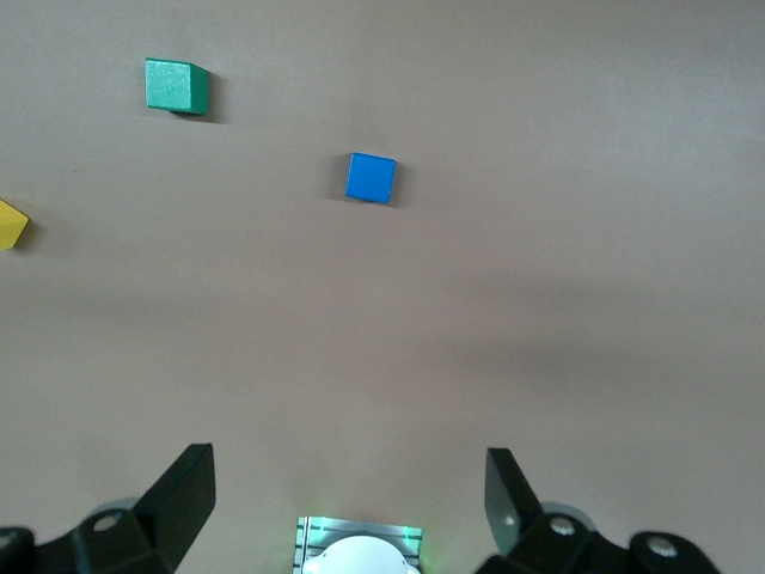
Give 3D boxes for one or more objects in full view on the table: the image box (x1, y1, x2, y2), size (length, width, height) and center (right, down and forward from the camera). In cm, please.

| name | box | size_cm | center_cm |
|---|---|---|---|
| green block | [145, 59, 209, 115] | [5.7, 5.1, 5.2] | [-22.5, -22.2, 51.9] |

